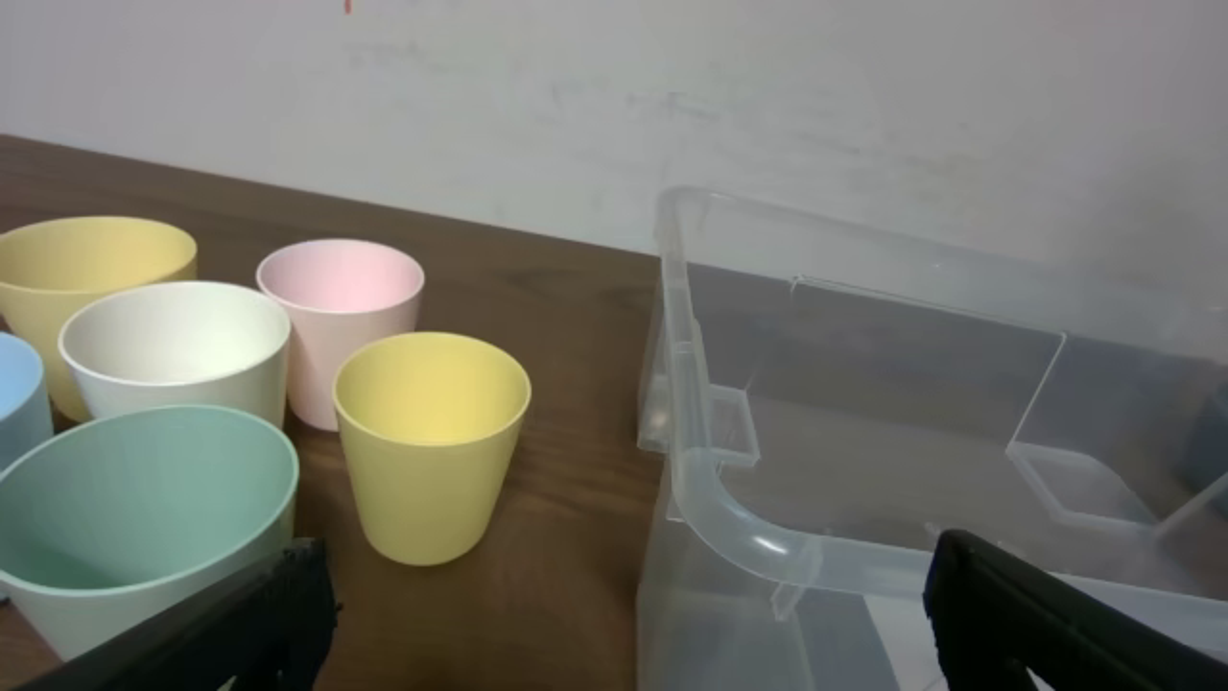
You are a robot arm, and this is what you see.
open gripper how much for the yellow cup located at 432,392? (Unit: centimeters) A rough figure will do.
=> About 7 centimeters, judging by the image.
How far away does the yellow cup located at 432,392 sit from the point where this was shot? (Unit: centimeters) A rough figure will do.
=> It's 29 centimeters away.
